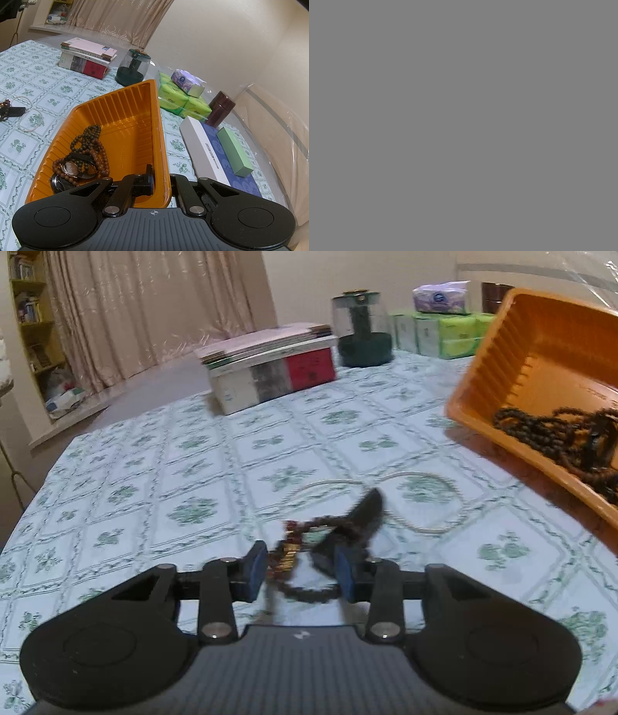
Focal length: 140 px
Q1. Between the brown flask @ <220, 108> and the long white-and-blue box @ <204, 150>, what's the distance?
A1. 35.3 centimeters

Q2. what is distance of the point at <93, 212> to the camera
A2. 4.9 centimeters

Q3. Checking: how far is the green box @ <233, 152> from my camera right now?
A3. 42.3 centimeters

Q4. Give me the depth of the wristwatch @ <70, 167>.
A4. 20.2 centimeters

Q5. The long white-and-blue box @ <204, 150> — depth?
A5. 39.5 centimeters

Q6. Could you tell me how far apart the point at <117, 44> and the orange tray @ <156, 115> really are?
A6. 158.4 centimeters

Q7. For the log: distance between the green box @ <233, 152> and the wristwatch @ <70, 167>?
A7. 45.7 centimeters

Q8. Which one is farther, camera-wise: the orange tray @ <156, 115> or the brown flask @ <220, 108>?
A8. The brown flask

